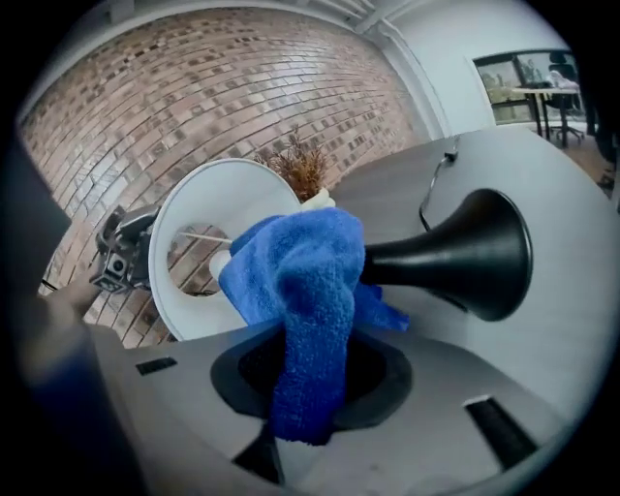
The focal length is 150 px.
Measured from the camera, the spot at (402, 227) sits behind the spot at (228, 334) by 0.16 m.
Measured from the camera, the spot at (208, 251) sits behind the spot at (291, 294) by 0.34 m.
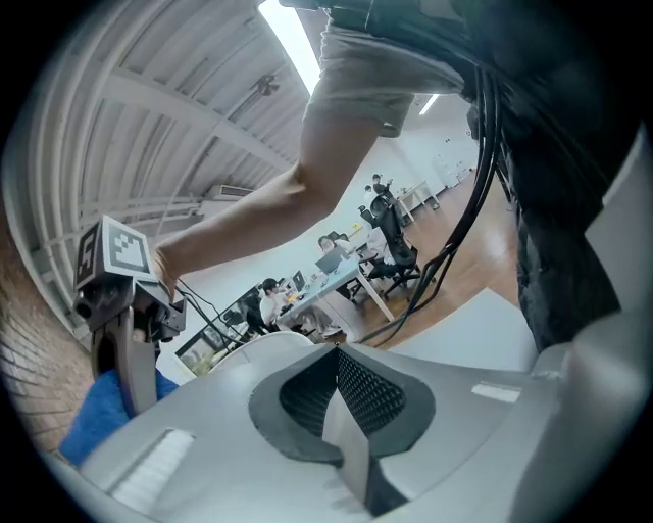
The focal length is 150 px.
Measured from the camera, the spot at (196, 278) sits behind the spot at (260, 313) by 1.11 m.
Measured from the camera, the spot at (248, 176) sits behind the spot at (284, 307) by 0.74 m.
